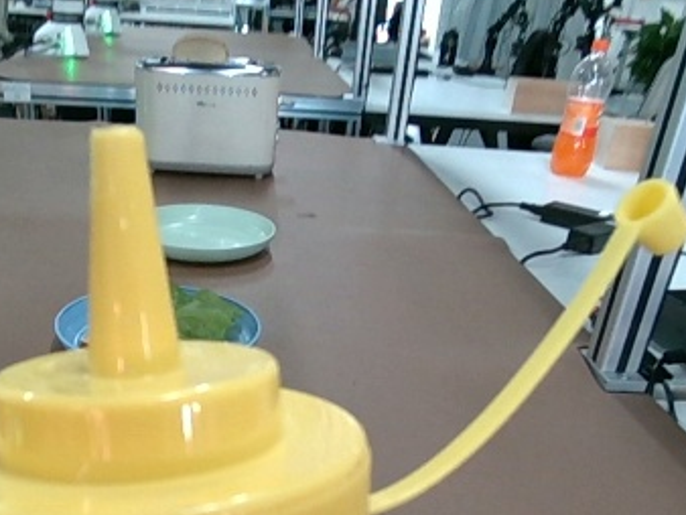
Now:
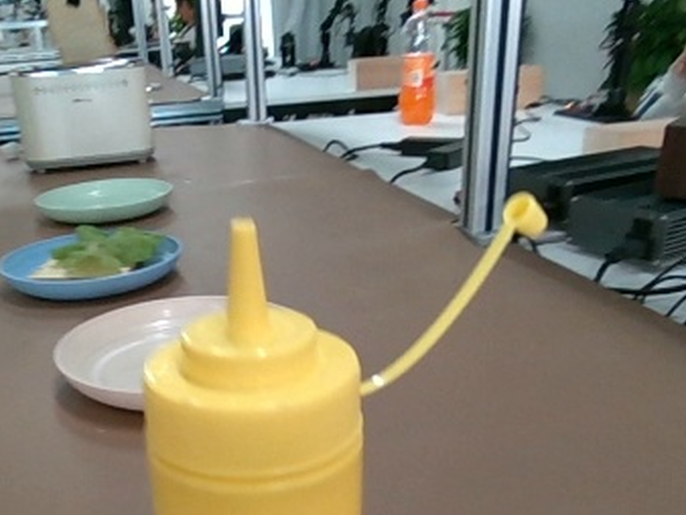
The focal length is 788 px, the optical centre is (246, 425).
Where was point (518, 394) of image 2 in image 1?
out of view
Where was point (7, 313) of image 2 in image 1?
hidden
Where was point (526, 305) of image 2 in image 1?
[646, 508]
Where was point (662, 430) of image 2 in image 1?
out of view
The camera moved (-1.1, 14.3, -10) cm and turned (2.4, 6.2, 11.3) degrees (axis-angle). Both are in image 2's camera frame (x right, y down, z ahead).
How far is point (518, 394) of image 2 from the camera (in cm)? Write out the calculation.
In image 1: out of view, so can't triangulate
Estimated depth ≈ 55.1 cm
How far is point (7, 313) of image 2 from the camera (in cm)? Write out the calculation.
In image 1: hidden, so can't triangulate
Estimated depth ≈ 77.0 cm
